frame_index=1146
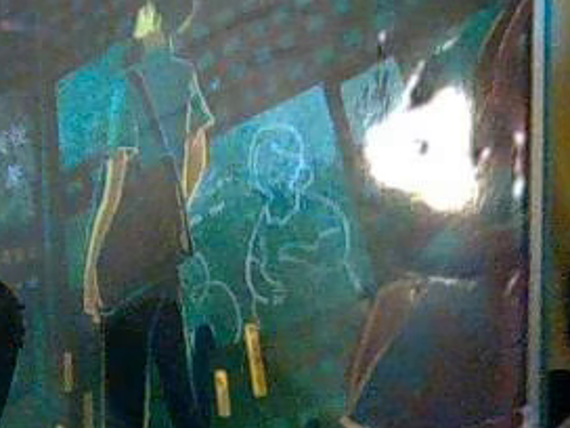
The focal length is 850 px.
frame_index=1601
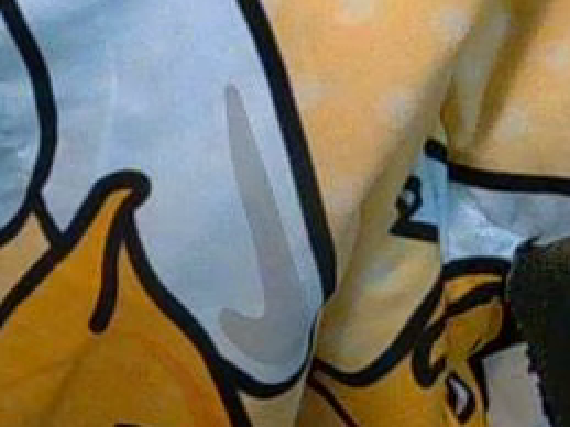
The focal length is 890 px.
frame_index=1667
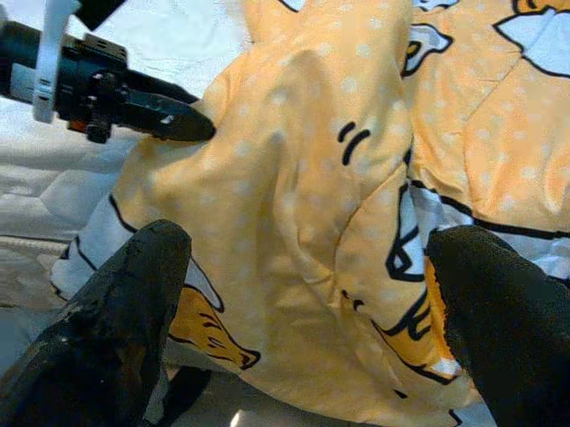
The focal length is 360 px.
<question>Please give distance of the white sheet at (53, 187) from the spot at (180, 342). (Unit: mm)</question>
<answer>230</answer>
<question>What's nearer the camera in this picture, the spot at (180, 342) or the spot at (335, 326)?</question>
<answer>spot at (335, 326)</answer>
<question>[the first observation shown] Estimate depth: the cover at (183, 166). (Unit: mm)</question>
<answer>113</answer>
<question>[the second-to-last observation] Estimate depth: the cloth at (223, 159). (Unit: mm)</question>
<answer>260</answer>
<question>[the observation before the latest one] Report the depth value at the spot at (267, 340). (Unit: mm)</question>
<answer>265</answer>
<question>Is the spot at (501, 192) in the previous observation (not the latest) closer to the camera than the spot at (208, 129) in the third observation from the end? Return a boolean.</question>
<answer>false</answer>
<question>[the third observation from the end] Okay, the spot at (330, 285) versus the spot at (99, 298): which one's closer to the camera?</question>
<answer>spot at (330, 285)</answer>
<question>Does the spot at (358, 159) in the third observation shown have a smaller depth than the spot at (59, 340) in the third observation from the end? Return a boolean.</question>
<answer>false</answer>
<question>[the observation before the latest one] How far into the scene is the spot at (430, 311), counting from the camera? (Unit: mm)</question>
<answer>289</answer>
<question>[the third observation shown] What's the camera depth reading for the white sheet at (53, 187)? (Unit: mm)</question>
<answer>343</answer>
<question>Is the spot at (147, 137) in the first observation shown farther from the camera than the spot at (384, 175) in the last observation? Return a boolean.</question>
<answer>false</answer>
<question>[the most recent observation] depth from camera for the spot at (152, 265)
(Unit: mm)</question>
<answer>79</answer>
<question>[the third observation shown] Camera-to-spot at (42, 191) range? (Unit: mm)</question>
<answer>347</answer>
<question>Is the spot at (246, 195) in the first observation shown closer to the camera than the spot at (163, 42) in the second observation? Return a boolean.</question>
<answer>true</answer>
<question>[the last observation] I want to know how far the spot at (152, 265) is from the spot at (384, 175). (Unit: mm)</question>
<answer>193</answer>
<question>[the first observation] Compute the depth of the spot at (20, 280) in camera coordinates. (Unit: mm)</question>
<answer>128</answer>
